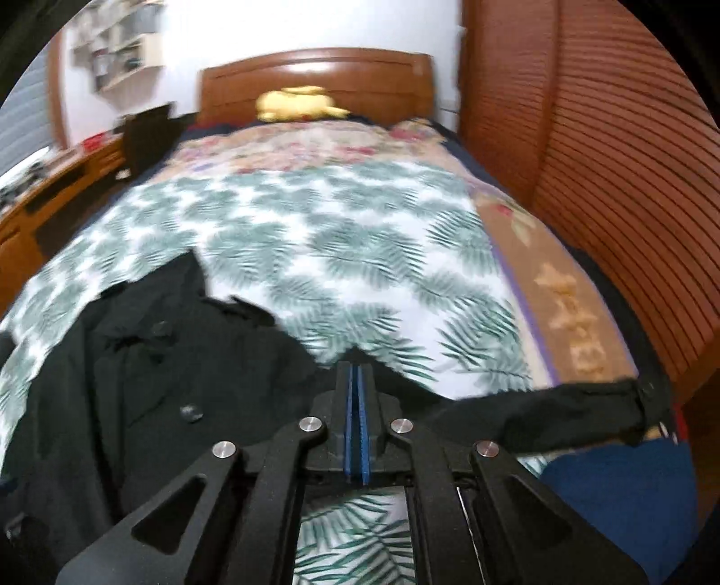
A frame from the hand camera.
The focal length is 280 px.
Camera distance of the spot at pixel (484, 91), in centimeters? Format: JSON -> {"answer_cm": 82.1}
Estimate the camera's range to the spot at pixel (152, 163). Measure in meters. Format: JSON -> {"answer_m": 1.008}
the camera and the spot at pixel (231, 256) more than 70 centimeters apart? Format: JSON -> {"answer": false}
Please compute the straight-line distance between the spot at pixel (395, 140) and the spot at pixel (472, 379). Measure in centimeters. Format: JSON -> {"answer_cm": 111.0}
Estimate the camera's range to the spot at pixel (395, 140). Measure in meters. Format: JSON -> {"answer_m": 1.058}
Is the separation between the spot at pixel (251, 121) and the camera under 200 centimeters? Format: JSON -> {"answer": true}
